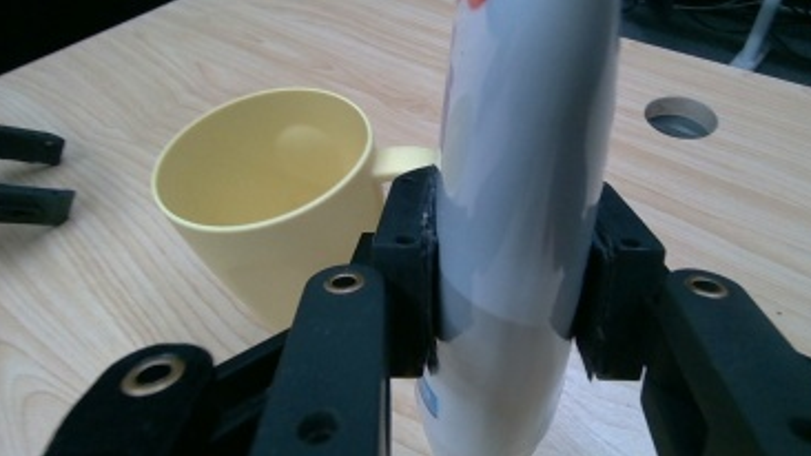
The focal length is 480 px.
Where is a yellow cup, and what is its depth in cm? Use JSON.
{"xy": [271, 175], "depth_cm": 24.1}
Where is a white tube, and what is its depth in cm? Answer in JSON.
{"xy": [535, 32], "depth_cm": 5.8}
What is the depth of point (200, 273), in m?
0.28
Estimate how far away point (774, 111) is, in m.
0.34
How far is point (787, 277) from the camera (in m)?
0.25
